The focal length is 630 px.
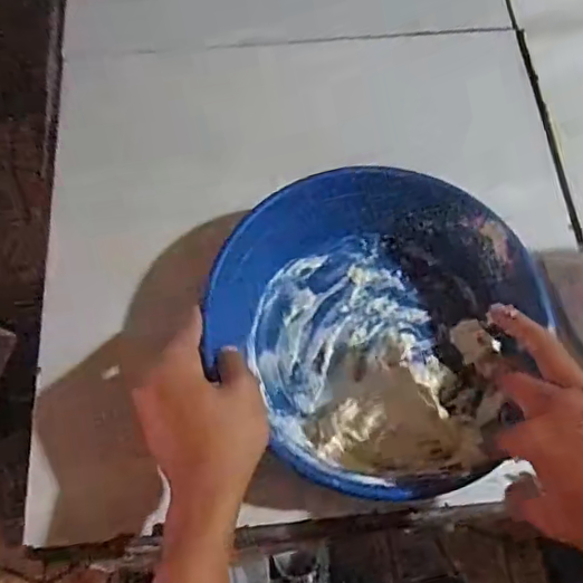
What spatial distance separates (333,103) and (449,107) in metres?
0.148

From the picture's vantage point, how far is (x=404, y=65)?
0.770 metres

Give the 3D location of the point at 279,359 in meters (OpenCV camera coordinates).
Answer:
(-0.010, 0.058, 0.540)

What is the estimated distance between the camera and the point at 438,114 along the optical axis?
75.5cm

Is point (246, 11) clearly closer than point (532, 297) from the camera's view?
No

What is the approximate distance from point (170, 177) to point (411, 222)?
14.87 inches

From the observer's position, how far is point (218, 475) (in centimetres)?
41.0

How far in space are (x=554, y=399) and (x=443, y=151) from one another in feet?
1.425

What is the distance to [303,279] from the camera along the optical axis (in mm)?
567

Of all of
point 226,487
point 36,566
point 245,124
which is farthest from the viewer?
point 36,566

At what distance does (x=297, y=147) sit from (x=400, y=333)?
364mm

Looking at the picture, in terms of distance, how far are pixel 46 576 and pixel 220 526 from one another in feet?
4.007

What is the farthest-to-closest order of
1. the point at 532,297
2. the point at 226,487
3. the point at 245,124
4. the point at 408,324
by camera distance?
the point at 245,124, the point at 408,324, the point at 532,297, the point at 226,487

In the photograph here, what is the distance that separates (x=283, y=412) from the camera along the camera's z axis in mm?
524

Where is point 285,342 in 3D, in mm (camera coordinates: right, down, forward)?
(-5, 44, 546)

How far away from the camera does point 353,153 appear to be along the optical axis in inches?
31.39

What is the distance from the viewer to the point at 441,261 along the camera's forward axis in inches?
21.39

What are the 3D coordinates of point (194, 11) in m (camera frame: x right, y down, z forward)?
(-0.120, -0.351, 0.802)

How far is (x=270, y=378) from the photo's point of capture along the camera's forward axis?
0.533 meters

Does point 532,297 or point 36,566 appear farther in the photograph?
point 36,566

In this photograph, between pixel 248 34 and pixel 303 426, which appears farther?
pixel 248 34

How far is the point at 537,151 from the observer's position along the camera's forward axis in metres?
0.686

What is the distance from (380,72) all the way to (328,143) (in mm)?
107
